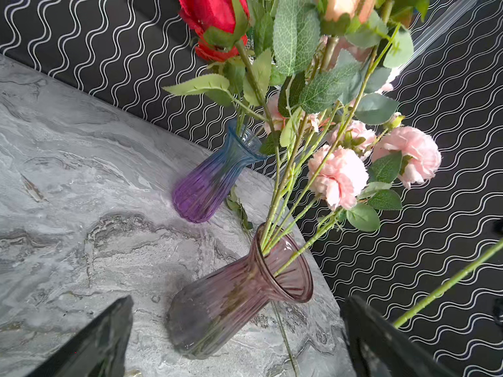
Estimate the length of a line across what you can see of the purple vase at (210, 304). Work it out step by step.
Real size ≈ 20.1 cm
Endpoints: (167, 329), (285, 262)
Apparent size = sqrt((285 - 167)^2 + (329 - 262)^2) = 136 px
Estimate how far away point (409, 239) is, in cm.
66.4
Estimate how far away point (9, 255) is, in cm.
26.7
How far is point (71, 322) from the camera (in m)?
0.267
